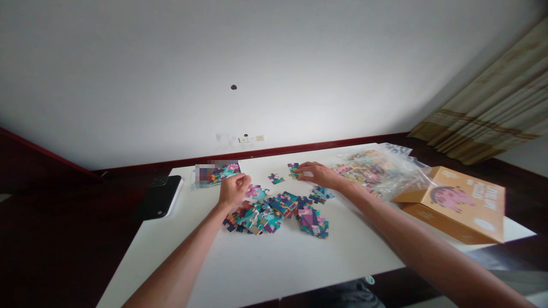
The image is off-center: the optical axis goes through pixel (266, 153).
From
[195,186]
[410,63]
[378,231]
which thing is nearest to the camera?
[378,231]

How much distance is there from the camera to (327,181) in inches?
14.12

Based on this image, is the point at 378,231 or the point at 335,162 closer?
the point at 378,231

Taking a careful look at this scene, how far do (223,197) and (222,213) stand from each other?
48 millimetres

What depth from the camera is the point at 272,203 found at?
365 mm

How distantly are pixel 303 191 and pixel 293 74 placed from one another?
1.326 m

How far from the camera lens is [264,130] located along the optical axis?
1368 mm

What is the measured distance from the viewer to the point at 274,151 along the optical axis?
1.522 m

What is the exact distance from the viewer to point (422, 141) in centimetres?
173.7

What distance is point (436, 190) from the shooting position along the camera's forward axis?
1.077 feet

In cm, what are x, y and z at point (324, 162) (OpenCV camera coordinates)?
(22.1, 4.6, 50.8)

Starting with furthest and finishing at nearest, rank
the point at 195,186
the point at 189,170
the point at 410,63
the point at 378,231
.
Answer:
the point at 410,63
the point at 189,170
the point at 195,186
the point at 378,231

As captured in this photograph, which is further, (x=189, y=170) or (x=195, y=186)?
(x=189, y=170)

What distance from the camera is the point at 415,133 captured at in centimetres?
172.4

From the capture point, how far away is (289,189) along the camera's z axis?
41.7cm

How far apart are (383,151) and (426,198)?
0.646 feet

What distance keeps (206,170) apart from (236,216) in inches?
8.66

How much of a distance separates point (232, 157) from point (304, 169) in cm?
116.0

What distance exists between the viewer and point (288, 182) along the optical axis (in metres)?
0.441

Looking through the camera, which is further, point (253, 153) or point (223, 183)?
point (253, 153)

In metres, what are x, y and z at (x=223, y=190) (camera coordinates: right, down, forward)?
(-0.118, 0.134, 0.359)

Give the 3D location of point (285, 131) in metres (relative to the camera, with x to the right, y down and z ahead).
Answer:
(0.206, -0.312, 1.464)

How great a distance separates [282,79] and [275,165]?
1.146m
